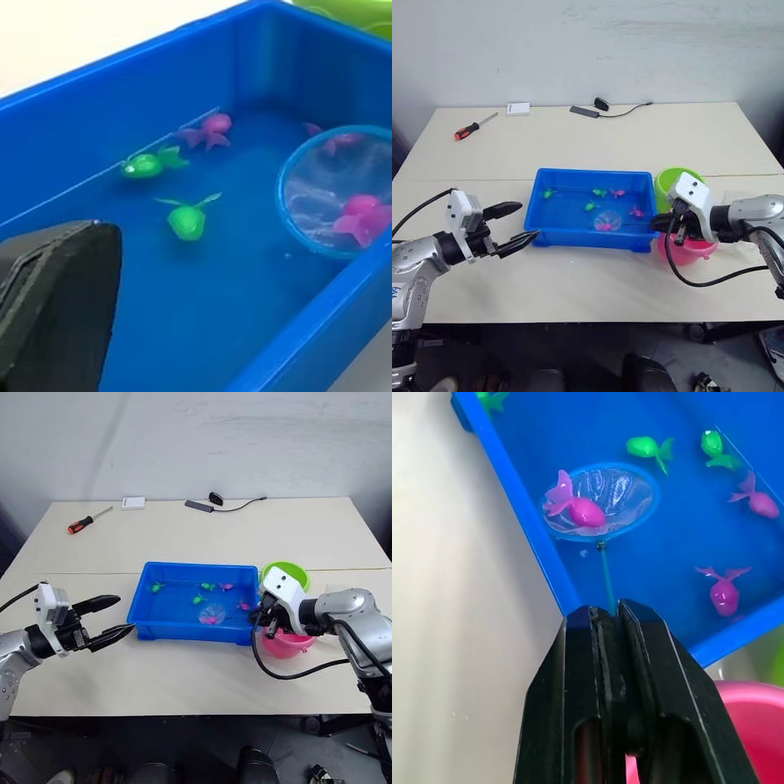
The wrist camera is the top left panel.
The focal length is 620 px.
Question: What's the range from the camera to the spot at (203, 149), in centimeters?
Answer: 38.9

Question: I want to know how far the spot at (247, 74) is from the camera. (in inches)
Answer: 15.8

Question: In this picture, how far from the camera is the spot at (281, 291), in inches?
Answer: 11.4

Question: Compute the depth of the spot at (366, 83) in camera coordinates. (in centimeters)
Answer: 36.1

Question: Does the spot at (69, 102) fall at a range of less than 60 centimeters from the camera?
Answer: yep

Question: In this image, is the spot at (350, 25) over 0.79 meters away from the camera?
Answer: nope

